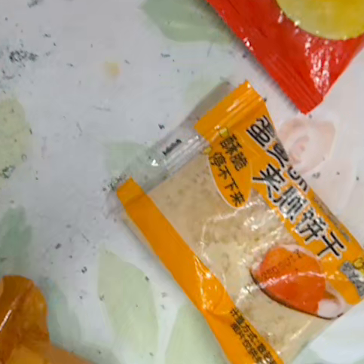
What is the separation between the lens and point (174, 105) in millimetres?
240

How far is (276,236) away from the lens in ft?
0.73

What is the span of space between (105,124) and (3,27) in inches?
2.64

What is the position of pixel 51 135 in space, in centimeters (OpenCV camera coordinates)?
(-6.2, -2.1, 23.1)

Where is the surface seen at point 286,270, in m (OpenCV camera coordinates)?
(0.041, 0.033, 0.226)

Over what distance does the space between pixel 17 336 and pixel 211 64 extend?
0.468 ft

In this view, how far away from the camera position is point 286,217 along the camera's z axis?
8.68 inches

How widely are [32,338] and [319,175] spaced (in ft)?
0.47

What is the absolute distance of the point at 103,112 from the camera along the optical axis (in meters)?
0.23

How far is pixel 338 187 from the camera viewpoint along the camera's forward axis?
24.7 centimetres

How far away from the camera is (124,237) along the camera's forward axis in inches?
9.14

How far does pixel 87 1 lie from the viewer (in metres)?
0.24

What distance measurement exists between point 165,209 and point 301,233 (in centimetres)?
5.7

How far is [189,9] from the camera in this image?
24.5 cm
